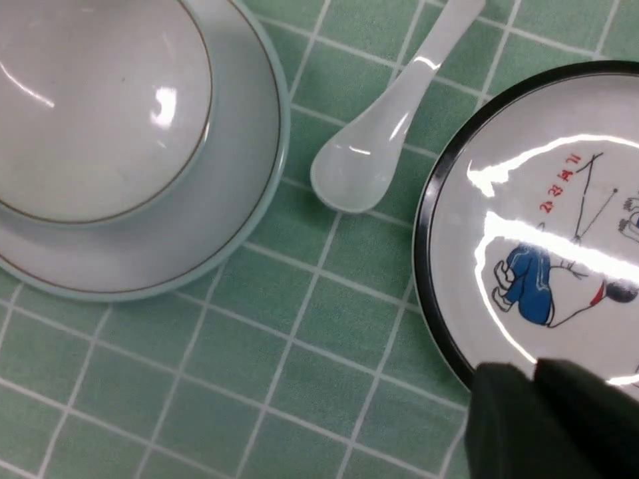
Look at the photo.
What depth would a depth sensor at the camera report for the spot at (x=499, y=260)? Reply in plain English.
Somewhere near 12.3 inches.

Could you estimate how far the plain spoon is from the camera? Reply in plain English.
Somewhere near 12.4 inches.

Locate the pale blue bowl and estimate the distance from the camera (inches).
(x=77, y=106), 11.0 inches

